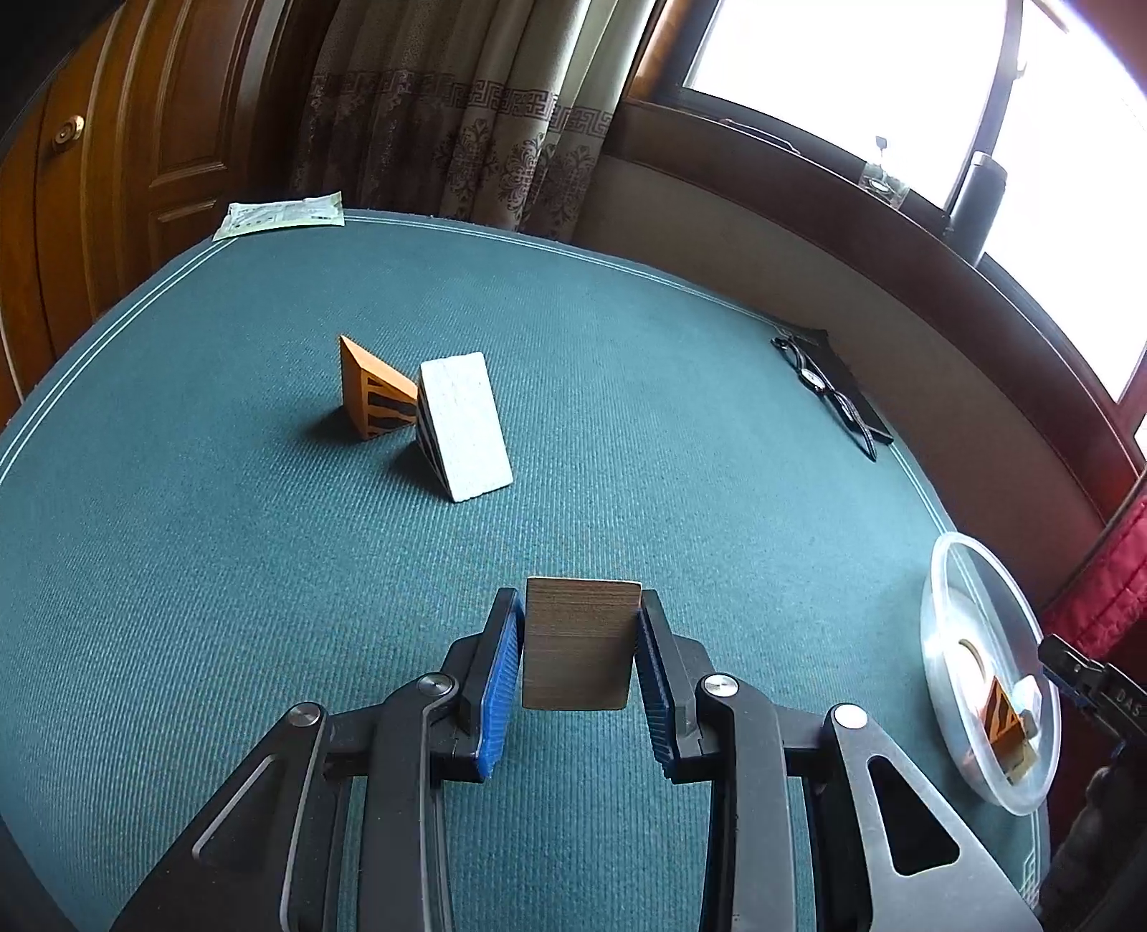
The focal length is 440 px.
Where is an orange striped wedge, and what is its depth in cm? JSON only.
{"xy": [373, 391], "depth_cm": 16.8}
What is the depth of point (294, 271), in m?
0.268
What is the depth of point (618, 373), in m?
0.287
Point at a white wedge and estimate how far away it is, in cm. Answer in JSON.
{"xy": [464, 425], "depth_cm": 17.8}
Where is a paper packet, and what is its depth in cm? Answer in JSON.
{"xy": [280, 214], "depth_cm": 32.7}
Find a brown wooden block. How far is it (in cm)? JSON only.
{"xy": [579, 646], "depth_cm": 10.9}
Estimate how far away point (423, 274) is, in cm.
31.0
